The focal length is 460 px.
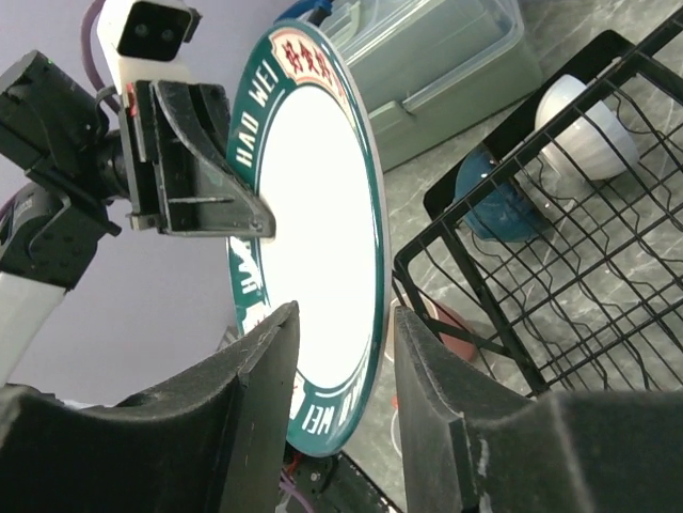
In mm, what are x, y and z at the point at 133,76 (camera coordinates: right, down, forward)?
(-134, -116, 304)

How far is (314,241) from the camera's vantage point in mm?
245

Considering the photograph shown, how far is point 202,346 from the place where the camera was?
36.45 inches

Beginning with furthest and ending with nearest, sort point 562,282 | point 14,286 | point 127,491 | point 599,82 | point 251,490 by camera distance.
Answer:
point 562,282 → point 14,286 → point 599,82 → point 251,490 → point 127,491

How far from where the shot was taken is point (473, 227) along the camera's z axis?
0.504 metres

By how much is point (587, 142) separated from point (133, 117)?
0.394 m

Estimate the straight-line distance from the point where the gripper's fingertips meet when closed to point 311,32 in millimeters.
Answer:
111

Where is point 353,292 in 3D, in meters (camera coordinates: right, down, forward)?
(0.006, 0.016, 0.210)

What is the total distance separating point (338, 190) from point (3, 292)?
1.033 feet

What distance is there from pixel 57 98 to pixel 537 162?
20.30 inches

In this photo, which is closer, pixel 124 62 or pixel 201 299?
pixel 124 62

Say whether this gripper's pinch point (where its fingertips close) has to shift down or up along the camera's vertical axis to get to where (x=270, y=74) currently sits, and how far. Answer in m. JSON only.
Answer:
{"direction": "up", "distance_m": 0.110}

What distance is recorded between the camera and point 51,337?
0.748 meters

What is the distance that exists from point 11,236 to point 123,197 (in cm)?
8.9

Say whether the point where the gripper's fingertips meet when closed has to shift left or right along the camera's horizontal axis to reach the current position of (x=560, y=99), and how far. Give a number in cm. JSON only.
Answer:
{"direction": "right", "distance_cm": 21.7}

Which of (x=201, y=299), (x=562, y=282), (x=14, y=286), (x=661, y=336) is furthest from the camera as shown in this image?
(x=201, y=299)

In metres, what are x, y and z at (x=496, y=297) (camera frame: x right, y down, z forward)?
(0.192, 0.051, 0.563)

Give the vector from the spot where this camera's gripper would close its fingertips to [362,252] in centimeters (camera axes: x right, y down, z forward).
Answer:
(0.8, -2.0, 5.1)

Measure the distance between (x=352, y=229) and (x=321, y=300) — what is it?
5.3 cm

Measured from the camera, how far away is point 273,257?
288mm

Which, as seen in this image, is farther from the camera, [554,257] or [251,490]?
[554,257]

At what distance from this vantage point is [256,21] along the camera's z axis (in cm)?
77.5

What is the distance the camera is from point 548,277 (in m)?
0.525

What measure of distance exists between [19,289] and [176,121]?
20.7 centimetres

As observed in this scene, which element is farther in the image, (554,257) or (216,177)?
(554,257)

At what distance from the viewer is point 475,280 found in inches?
20.90

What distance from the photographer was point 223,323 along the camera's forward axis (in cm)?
93.9
